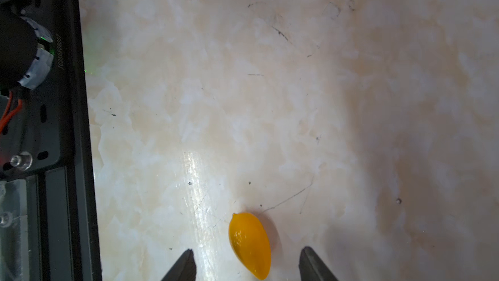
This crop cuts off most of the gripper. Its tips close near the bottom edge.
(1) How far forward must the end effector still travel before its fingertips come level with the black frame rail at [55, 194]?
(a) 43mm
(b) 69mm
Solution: b
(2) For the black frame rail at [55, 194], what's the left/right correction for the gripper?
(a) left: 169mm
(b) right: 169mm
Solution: a
